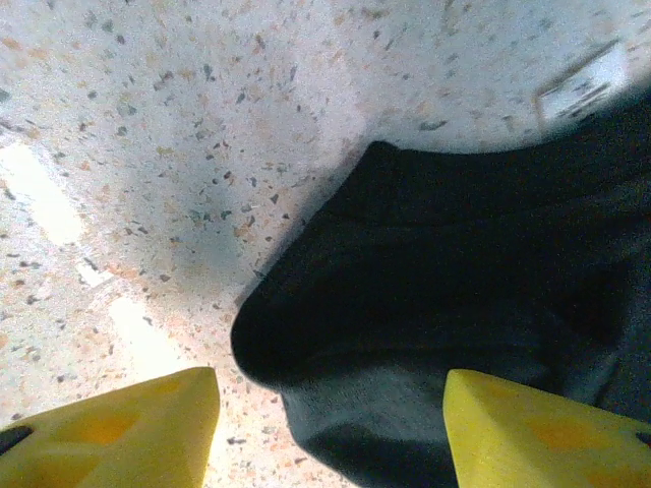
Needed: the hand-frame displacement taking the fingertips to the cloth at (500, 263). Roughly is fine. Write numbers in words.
Two inches to the right, one inch up, one inch forward.
